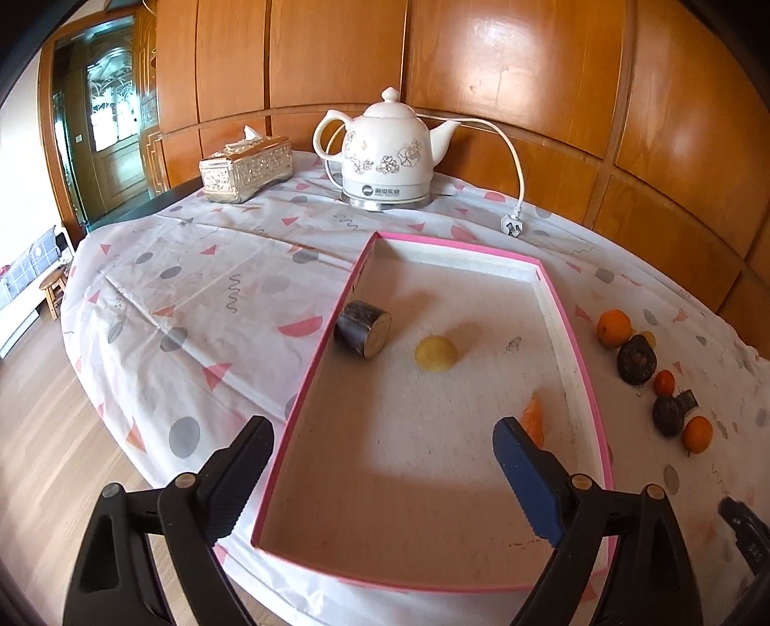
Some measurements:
### Which is farther out, the pink-rimmed tray @ <389, 488> or the silver tissue box @ <247, 166>?
The silver tissue box

### Check which of the yellow round fruit @ <437, 353> and the patterned cloth @ <196, 309> is farther from the camera.
The patterned cloth

### Does the yellow round fruit @ <437, 353> measure wider than 0.5 inches across?
Yes

